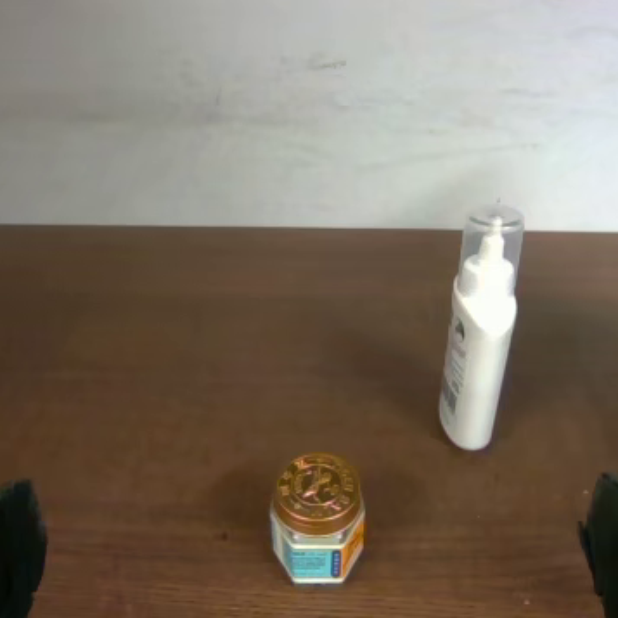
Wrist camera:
The three-part move needed to put the fingertips on the small gold-lidded jar is 0.3 cm left, 11.8 cm down and 11.2 cm forward.
The gripper's remaining advance to be level with the white squeeze bottle is 19.1 cm.
Relative to the gripper, the white squeeze bottle is on the right.
